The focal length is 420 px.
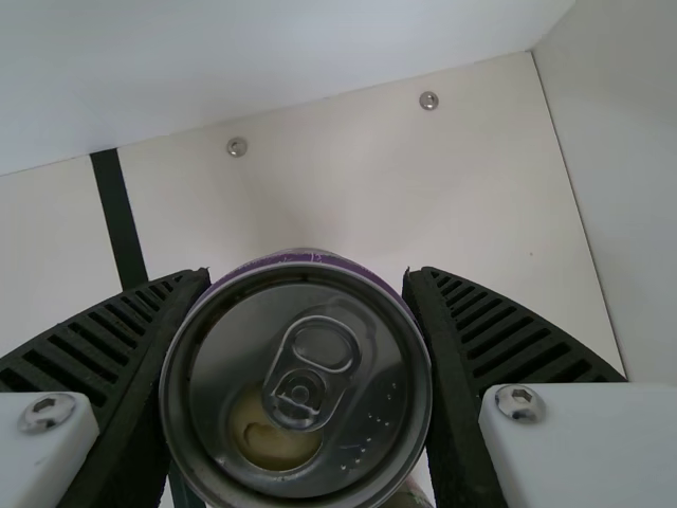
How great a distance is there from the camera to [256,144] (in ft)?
0.939

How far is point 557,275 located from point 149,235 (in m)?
0.283

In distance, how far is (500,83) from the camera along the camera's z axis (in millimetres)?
298

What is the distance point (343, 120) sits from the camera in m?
0.290

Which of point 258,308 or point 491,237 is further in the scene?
point 491,237

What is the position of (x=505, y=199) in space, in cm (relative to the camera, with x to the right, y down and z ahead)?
(11.7, -3.8, 29.2)

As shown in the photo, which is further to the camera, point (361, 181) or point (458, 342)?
point (361, 181)

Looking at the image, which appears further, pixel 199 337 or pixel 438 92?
pixel 438 92

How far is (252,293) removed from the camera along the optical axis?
0.087 metres

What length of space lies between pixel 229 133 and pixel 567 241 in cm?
24.9

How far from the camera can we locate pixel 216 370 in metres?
0.084

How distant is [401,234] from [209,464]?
0.223 m

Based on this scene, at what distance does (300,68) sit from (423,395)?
21.7 cm

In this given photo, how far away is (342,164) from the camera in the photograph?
0.946ft

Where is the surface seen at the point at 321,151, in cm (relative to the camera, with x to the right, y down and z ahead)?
(-1.3, -7.0, 28.8)

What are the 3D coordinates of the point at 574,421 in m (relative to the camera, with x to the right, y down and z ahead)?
(0.035, 0.025, 0.061)

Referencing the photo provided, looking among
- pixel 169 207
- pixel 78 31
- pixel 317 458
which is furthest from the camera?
pixel 169 207

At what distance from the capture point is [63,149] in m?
0.265

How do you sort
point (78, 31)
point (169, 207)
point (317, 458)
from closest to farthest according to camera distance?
point (317, 458) → point (78, 31) → point (169, 207)

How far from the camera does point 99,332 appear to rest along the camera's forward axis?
85 mm

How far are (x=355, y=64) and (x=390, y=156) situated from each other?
0.065m

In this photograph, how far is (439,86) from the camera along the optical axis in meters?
0.295

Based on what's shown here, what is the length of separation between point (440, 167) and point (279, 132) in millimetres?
115
